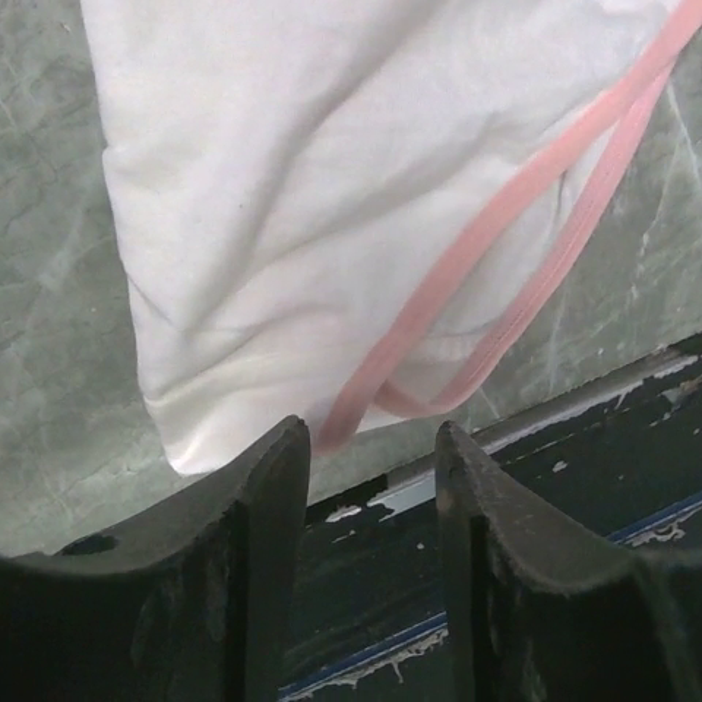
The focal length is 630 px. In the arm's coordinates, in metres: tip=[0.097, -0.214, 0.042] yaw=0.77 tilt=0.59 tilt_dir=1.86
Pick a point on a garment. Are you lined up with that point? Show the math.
Garment: at (369, 152)
Spot straight below the gripper: (340, 376)
Gap right in the picture ~ 0.006 m
Gap up in the picture ~ 0.061 m
Picture right, in the arm's axes = (cos(yaw), sin(yaw)) = (cos(0.77), sin(0.77)) = (0.718, 0.696)
Picture up, in the arm's axes = (-sin(yaw), cos(yaw)) = (-0.696, 0.718)
Move = gap right * picture right + gap up * picture up = 0.006 * (0.718, 0.696) + 0.061 * (-0.696, 0.718) = (-0.038, 0.048) m
New position = tip + move = (0.097, -0.214) + (-0.038, 0.048) = (0.059, -0.166) m
Distance to move = sqrt((-0.038)**2 + 0.048**2) = 0.061 m
Lined up (within 0.02 m)? 0.061 >= 0.02, so no
